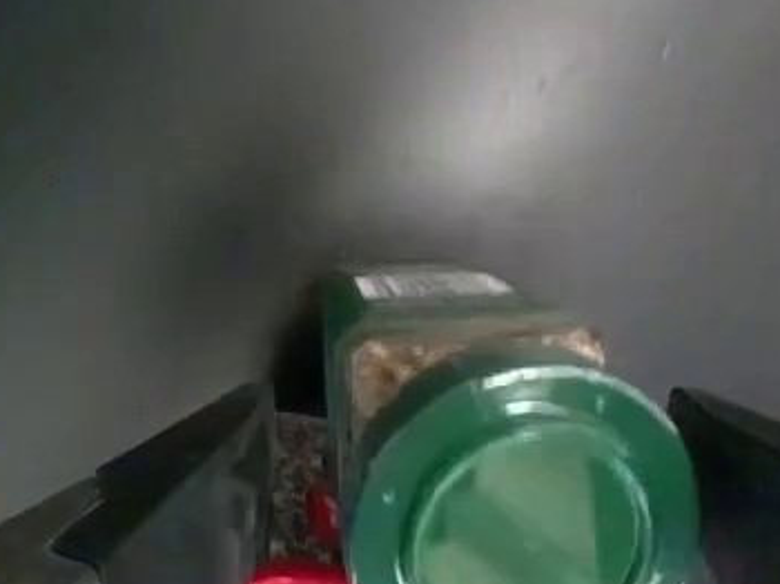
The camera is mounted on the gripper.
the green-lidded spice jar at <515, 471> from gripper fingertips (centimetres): 2.4
